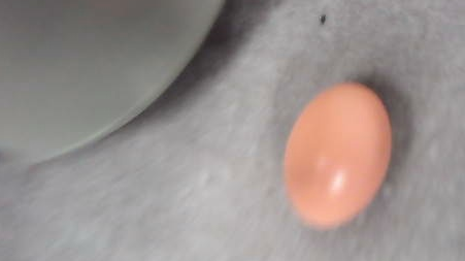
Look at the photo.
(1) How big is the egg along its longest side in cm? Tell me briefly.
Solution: Probably 6.1 cm.
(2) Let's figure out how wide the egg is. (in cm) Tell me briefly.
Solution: About 4.3 cm across.
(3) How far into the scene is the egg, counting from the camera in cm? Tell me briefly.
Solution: About 18.5 cm.
